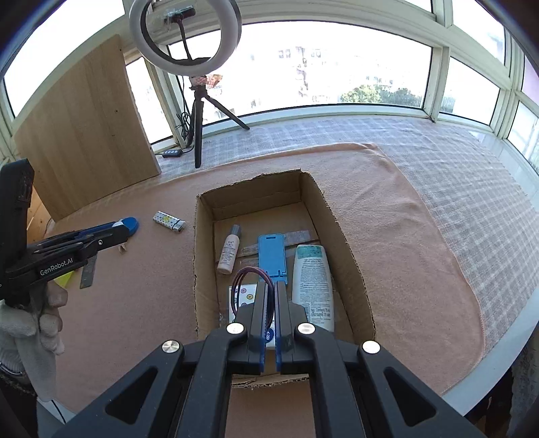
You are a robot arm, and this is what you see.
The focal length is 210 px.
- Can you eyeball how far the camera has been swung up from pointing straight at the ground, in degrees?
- approx. 40°
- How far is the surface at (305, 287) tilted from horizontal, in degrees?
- approx. 11°
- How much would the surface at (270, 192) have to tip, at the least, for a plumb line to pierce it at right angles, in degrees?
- approx. 80°
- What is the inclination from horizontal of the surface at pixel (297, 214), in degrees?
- approx. 3°
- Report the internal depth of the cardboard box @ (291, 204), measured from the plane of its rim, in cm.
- approx. 5.8 cm
